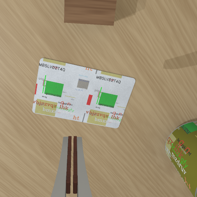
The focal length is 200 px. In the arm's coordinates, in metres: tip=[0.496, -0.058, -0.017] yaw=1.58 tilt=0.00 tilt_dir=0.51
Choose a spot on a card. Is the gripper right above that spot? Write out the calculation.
Card: at (81, 93)
Spot straight below the gripper: (73, 87)
Error right in the image ≈ 0.008 m
Error up in the image ≈ -0.006 m
Image right, in the arm's axes = (cos(yaw), sin(yaw)) = (cos(1.58), sin(1.58)) = (-0.009, 1.000)
Image up, in the arm's axes = (-sin(yaw), cos(yaw)) = (-1.000, -0.009)
Move = error right * image right + error up * image up = 0.008 * (-0.009, 1.000) + (-0.006) * (-1.000, -0.009) = (0.006, 0.008) m
Goal = tip + move = (0.496, -0.058) + (0.006, 0.008) = (0.502, -0.050) m
Length of the move = sqrt(0.006^2 + 0.008^2) = 0.010 m
Lined up (within 0.02 m)? 0.010 < 0.02, so yes
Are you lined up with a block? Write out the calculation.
Block: at (90, 12)
Spot straight below the gripper: (73, 87)
Error right in the image ≈ 0.011 m
Error up in the image ≈ 0.063 m
Image right, in the arm's axes = (cos(yaw), sin(yaw)) = (cos(1.58), sin(1.58)) = (-0.009, 1.000)
Image up, in the arm's axes = (-sin(yaw), cos(yaw)) = (-1.000, -0.009)
Move = error right * image right + error up * image up = 0.011 * (-0.009, 1.000) + 0.063 * (-1.000, -0.009) = (-0.063, 0.010) m
Goal = tip + move = (0.496, -0.058) + (-0.063, 0.010) = (0.433, -0.048) m
Length of the move = sqrt((-0.063)^2 + 0.010^2) = 0.064 m
Lined up (within 0.02 m)? 0.064 >= 0.02, so no
